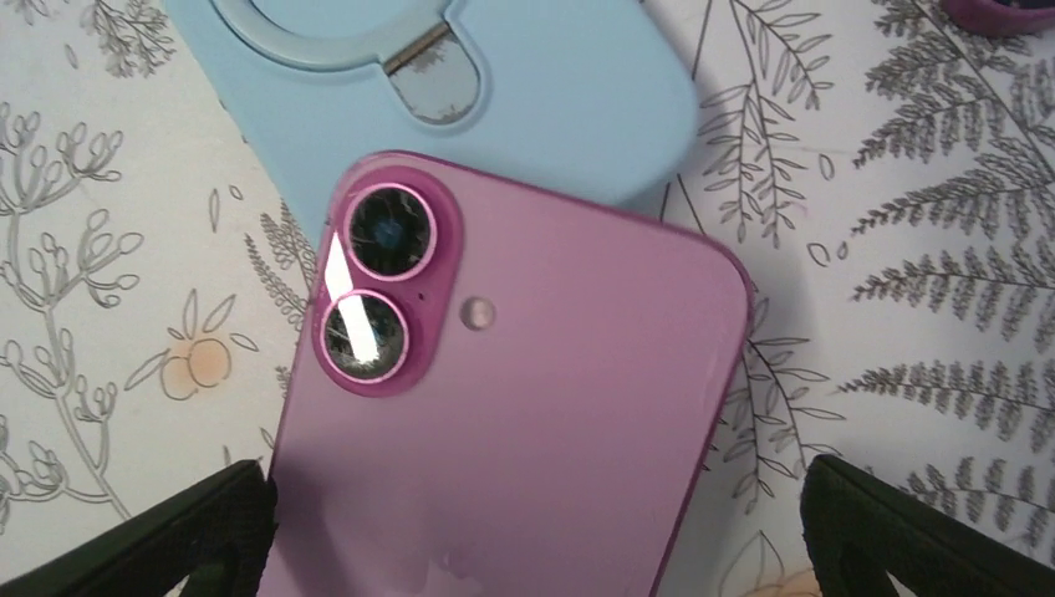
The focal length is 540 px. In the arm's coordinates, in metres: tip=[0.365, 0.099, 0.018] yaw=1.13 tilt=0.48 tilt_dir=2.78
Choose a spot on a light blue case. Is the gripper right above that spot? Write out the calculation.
Light blue case: at (535, 87)
Going straight down, the gripper lands at: (540, 493)
Gap right in the image ≈ 0.000 m
Gap up in the image ≈ 0.072 m
Image right, in the arm's axes = (cos(yaw), sin(yaw)) = (cos(1.13), sin(1.13)) = (0.427, 0.904)
Image up, in the arm's axes = (-sin(yaw), cos(yaw)) = (-0.904, 0.427)
Move = gap right * image right + gap up * image up = 0.000 * (0.427, 0.904) + 0.072 * (-0.904, 0.427) = (-0.065, 0.031) m
Target = tip + move = (0.365, 0.099) + (-0.065, 0.031) = (0.300, 0.130) m
Distance to move = sqrt((-0.065)^2 + 0.031^2) = 0.072 m
Lined up (within 0.02 m)? 0.072 >= 0.02, so no
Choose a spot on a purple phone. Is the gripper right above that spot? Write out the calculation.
Purple phone: at (523, 412)
Going straight down, the gripper lands at: (540, 493)
Gap right in the image ≈ -0.002 m
Gap up in the image ≈ 0.016 m
Image right, in the arm's axes = (cos(yaw), sin(yaw)) = (cos(1.13), sin(1.13)) = (0.427, 0.904)
Image up, in the arm's axes = (-sin(yaw), cos(yaw)) = (-0.904, 0.427)
Move = gap right * image right + gap up * image up = -0.002 * (0.427, 0.904) + 0.016 * (-0.904, 0.427) = (-0.015, 0.005) m
Target = tip + move = (0.365, 0.099) + (-0.015, 0.005) = (0.350, 0.104) m
Distance to move = sqrt((-0.015)^2 + 0.005^2) = 0.016 m
Lined up (within 0.02 m)? 0.016 < 0.02, so yes
